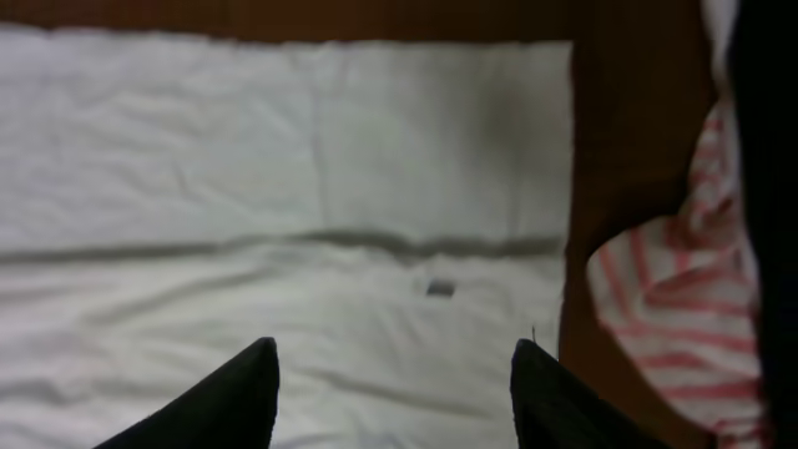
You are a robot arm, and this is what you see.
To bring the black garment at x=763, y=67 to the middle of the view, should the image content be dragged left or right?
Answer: left
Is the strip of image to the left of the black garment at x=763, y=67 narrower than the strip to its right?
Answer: no
